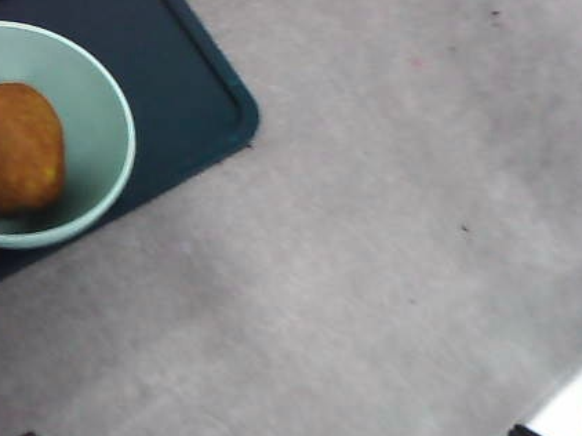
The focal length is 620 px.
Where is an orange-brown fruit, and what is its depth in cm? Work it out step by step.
Position in the image: (7, 145)
Opposite edges: (8, 83), (8, 213)
Size in the image = 213 - 83 = 130 px
Real size ~ 7.1 cm
Depth = focal length * real size / size in the image = 620 * 7.1 / 130 = 33.9 cm
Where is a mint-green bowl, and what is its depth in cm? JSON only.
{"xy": [104, 117], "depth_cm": 35.3}
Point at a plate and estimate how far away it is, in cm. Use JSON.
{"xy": [177, 61], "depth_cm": 42.1}
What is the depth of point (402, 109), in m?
0.471
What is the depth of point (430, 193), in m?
0.458
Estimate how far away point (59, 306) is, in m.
0.359
